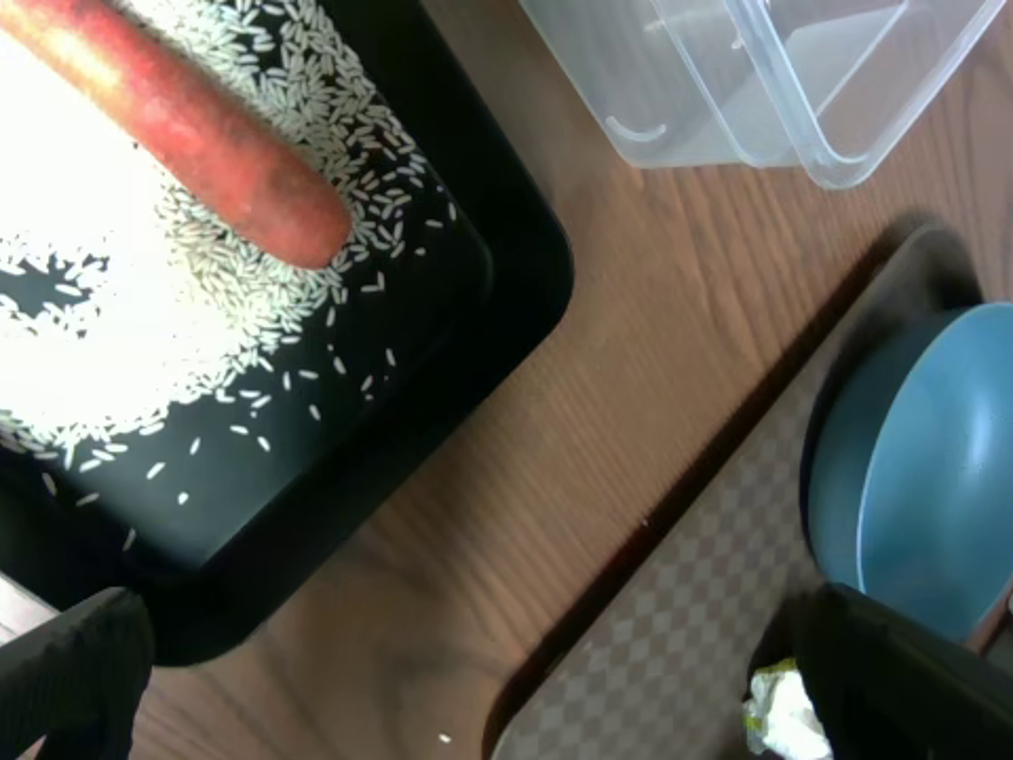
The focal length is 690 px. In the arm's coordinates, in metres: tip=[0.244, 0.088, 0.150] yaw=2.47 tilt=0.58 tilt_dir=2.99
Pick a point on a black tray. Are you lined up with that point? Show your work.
Black tray: at (214, 566)
Where the gripper would land: (242, 405)
Gap right in the picture ≈ -0.012 m
Gap up in the picture ≈ -0.054 m
Picture right, in the arm's axes = (cos(yaw), sin(yaw)) = (cos(2.47), sin(2.47)) = (-0.783, 0.622)
Picture up, in the arm's axes = (-sin(yaw), cos(yaw)) = (-0.622, -0.783)
Move = gap right * picture right + gap up * picture up = -0.012 * (-0.783, 0.622) + (-0.054) * (-0.622, -0.783) = (0.043, 0.035) m
New position = tip + move = (0.244, 0.088) + (0.043, 0.035) = (0.287, 0.123) m
Distance to move = sqrt(0.043^2 + 0.035^2) = 0.055 m
Lined up (within 0.02 m)? 0.055 >= 0.02, so no
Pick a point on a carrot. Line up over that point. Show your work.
Carrot: at (224, 155)
Where the gripper would land: (242, 405)
Gap right in the picture ≈ -0.007 m
Gap up in the picture ≈ 0.078 m
Picture right, in the arm's axes = (cos(yaw), sin(yaw)) = (cos(2.47), sin(2.47)) = (-0.783, 0.622)
Picture up, in the arm's axes = (-sin(yaw), cos(yaw)) = (-0.622, -0.783)
Move = gap right * picture right + gap up * picture up = -0.007 * (-0.783, 0.622) + 0.078 * (-0.622, -0.783) = (-0.043, -0.065) m
New position = tip + move = (0.244, 0.088) + (-0.043, -0.065) = (0.201, 0.023) m
Distance to move = sqrt((-0.043)^2 + (-0.065)^2) = 0.078 m
Lined up before the move (within 0.02 m)? 0.078 >= 0.02, so no
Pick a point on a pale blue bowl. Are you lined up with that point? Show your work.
Pale blue bowl: at (931, 476)
Where the gripper would land: (242, 405)
Gap right in the picture ≈ 0.413 m
Gap up in the picture ≈ -0.081 m
Picture right, in the arm's axes = (cos(yaw), sin(yaw)) = (cos(2.47), sin(2.47)) = (-0.783, 0.622)
Picture up, in the arm's axes = (-sin(yaw), cos(yaw)) = (-0.622, -0.783)
Move = gap right * picture right + gap up * picture up = 0.413 * (-0.783, 0.622) + (-0.081) * (-0.622, -0.783) = (-0.273, 0.320) m
New position = tip + move = (0.244, 0.088) + (-0.273, 0.320) = (-0.029, 0.408) m
Distance to move = sqrt((-0.273)^2 + 0.320^2) = 0.421 m
Lined up (within 0.02 m)? 0.421 >= 0.02, so no
